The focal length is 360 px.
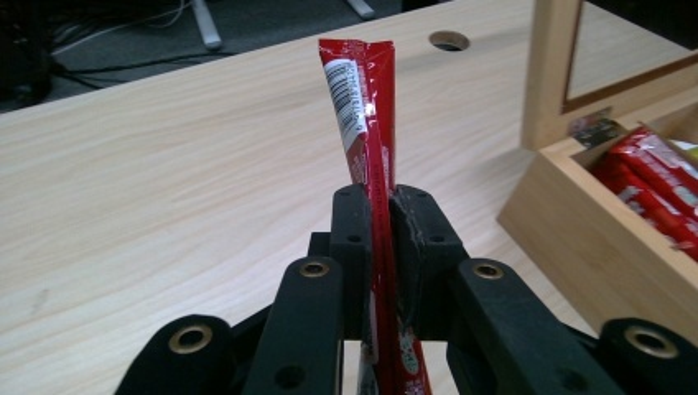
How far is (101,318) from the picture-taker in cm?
21.8

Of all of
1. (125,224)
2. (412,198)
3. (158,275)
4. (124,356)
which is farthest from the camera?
(125,224)

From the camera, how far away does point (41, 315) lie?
219mm

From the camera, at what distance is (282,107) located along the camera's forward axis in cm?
34.8

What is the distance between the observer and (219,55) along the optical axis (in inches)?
64.06

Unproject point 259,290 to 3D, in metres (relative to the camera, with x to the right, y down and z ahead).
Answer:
(-0.058, 0.060, 0.232)

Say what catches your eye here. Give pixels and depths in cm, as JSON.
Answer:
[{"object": "slim red sachet", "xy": [367, 140], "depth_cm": 10.9}]

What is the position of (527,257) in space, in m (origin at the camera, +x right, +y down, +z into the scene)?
(0.126, 0.042, 0.251)

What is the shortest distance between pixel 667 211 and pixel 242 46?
5.810 ft

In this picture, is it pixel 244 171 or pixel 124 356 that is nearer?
pixel 124 356

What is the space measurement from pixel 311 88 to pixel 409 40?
15.2 centimetres

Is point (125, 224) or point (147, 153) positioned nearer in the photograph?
point (125, 224)

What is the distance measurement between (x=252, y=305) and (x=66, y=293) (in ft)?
0.395

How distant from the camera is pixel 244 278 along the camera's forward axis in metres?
0.237

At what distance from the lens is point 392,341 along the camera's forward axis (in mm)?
83

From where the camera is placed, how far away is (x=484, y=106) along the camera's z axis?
0.357 m

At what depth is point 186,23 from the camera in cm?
181.3

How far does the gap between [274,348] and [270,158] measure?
266 mm
